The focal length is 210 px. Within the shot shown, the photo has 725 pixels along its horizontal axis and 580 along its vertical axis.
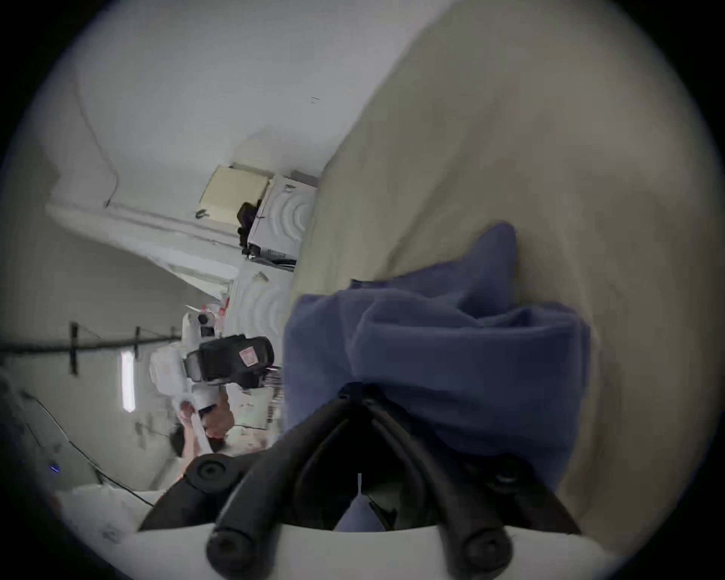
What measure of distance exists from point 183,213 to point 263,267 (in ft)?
5.110

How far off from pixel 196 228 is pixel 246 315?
1447mm

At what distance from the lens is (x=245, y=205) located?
1.191 meters

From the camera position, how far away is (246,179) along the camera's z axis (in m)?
1.278

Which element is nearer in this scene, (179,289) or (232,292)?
(232,292)

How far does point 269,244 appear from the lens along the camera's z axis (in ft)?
3.862

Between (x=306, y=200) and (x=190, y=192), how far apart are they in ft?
4.444

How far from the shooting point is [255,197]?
1184mm

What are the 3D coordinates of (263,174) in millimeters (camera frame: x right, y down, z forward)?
(-717, -835, 1297)

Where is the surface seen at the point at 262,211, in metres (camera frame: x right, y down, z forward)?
(-0.623, -0.493, 1.185)

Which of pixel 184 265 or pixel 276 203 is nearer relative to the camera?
pixel 276 203

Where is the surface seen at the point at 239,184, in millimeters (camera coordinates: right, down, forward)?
(-879, -756, 1254)

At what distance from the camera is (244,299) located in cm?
108.3

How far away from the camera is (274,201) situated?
4.026 ft

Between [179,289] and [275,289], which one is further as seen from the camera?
[179,289]

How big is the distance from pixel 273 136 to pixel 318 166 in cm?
38.9

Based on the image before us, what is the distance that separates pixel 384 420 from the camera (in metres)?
0.073

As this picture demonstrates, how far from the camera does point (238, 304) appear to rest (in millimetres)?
1064

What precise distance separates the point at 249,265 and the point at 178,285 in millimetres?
3238

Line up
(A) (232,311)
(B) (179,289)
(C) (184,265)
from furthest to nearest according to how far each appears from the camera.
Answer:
(B) (179,289), (C) (184,265), (A) (232,311)

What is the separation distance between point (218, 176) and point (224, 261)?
0.888 meters

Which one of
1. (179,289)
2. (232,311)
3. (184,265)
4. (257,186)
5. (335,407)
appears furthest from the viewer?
(179,289)

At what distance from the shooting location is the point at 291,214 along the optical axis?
125.9 cm
